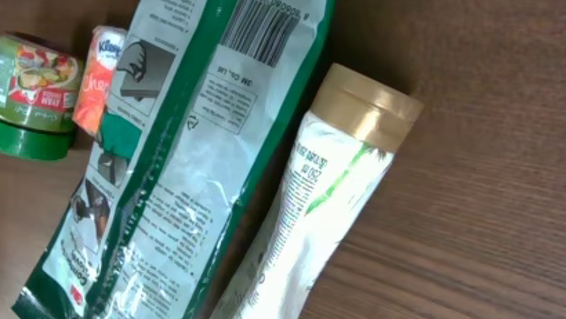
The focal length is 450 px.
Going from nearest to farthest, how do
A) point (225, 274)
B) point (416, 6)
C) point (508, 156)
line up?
point (508, 156) → point (416, 6) → point (225, 274)

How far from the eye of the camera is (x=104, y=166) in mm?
269

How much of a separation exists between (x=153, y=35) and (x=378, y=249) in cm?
17.8

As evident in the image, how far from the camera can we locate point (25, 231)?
1.298ft

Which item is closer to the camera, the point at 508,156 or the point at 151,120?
the point at 508,156

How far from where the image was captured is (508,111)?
0.223 m

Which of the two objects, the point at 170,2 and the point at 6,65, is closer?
the point at 170,2

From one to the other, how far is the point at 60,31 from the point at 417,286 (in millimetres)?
344

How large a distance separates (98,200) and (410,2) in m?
0.210

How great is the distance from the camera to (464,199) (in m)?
0.230

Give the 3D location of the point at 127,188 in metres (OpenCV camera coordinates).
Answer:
(-0.092, 0.017, 0.257)

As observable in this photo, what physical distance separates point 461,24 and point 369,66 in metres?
0.047

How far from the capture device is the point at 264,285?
220mm

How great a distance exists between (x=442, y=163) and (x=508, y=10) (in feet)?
0.248

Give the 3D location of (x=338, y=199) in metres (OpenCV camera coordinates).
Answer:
(0.025, 0.019, 0.213)

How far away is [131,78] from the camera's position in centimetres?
26.6

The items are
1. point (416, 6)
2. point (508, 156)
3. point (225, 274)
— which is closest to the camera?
point (508, 156)

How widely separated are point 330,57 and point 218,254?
12.7cm

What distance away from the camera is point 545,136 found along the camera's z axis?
21.6cm

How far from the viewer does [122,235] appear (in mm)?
256

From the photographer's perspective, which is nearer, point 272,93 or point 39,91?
point 272,93

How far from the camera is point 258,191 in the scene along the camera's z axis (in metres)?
0.281

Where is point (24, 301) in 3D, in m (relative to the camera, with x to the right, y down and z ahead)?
(-0.190, 0.104, 0.301)
